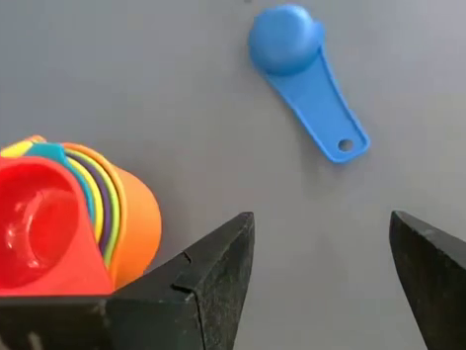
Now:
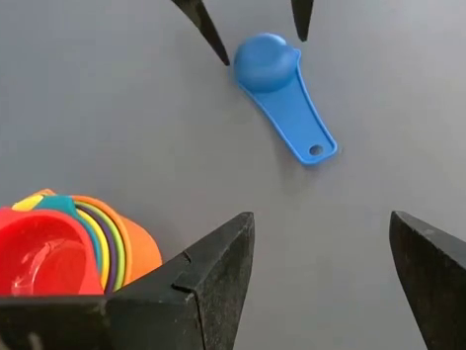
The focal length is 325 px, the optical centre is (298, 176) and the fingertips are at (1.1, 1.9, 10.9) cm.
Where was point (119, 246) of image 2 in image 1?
[113, 197]
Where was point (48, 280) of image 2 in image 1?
[43, 230]
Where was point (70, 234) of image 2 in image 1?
[61, 184]
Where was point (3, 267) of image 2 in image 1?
out of view
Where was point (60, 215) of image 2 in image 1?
[50, 163]
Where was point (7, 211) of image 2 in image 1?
out of view
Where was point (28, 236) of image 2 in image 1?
[18, 184]
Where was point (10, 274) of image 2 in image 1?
[3, 222]
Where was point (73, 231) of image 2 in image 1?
[64, 181]
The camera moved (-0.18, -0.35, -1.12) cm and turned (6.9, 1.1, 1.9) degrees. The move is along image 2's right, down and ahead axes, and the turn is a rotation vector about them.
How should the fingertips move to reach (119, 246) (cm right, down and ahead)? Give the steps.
Same point in image 1: (113, 197)
Lens distortion: small
Corrected for the turn = (113, 197) rotated by (-6.9, -1.1, -1.9) degrees = (103, 244)
Shift in x = 103 - 119 = -16 px
Pixels from centre = 103 - 298 = -195 px
Depth = (focal length * move right - pixels from centre * move ahead) / shift = (325 * (-0.18) - (-195) * (-1.12)) / (-16) = (-58.5 - 218.4) / (-16) = -276.9 / (-16) = 17.3 cm
Right of the camera = (x - centre x) * depth / focal length = (119 - 298) * 17.3 / 325 = -9.5 cm
Down from the camera = (y - centre y) * depth / focal length = (246 - 176) * 17.3 / 325 = 3.7 cm
Offset = (right, down, depth) - fingertips = (-9.5, 3.7, 17.3) - (1.1, 1.9, 10.9) = (-10.6, 1.8, 6.4) cm
If I closed now, would that point be between the fingertips? no
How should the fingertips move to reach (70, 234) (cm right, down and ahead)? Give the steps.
Same point in image 1: (61, 184)
Lens distortion: small
Corrected for the turn = (61, 184) rotated by (-6.9, -1.1, -1.9) degrees = (49, 232)
Shift in x = 49 - 70 = -21 px
Pixels from centre = 49 - 298 = -249 px
Depth = (focal length * move right - pixels from centre * move ahead) / shift = (325 * (-0.18) - (-249) * (-1.12)) / (-21) = (-58.5 - 278.88) / (-21) = -337.38 / (-21) = 16.1 cm
Right of the camera ≈ -11.5 cm
Down from the camera ≈ 2.9 cm
Offset = (right, down, depth) - fingertips = (-11.5, 2.9, 16.1) - (1.1, 1.9, 10.9) = (-12.6, 1.0, 5.2) cm
If I closed now, would that point be between the fingertips? no
